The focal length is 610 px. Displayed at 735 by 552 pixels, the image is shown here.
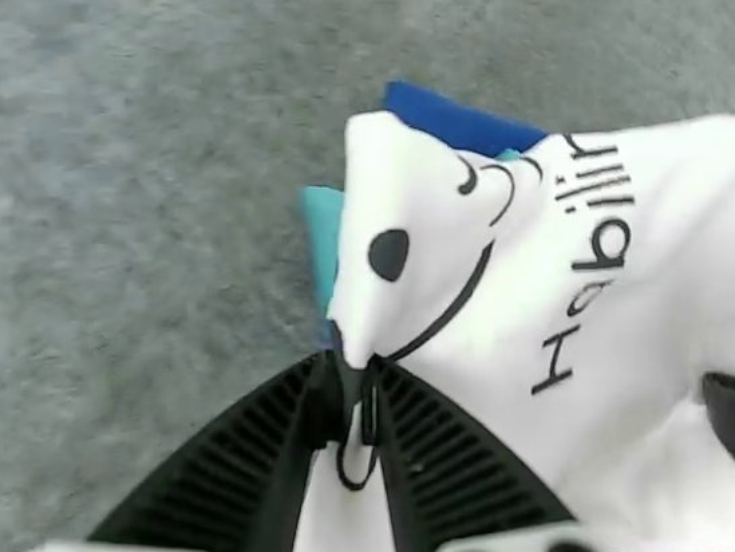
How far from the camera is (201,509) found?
0.087 meters

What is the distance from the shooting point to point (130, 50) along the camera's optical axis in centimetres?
28.0

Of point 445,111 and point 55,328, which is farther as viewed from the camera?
point 445,111

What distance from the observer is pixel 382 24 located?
1.021ft

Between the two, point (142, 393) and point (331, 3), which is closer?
point (142, 393)

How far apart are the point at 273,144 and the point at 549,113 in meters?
0.151

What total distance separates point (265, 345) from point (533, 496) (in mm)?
191

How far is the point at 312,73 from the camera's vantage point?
29.6 cm

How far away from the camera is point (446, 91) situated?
31.3 cm

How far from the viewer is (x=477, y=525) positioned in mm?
84

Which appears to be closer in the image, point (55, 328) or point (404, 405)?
point (404, 405)

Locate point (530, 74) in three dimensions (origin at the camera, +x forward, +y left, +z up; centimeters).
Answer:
(32.9, -8.8, 10.9)

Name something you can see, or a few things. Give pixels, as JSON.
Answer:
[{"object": "white shirt", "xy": [561, 303]}]

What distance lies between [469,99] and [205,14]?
0.136 meters

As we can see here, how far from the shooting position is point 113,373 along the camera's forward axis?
0.250 metres

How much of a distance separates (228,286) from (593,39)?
0.808 ft

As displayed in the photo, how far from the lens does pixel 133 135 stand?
27.1 centimetres

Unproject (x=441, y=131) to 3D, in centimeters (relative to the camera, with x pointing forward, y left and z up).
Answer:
(28.9, -3.5, 6.8)
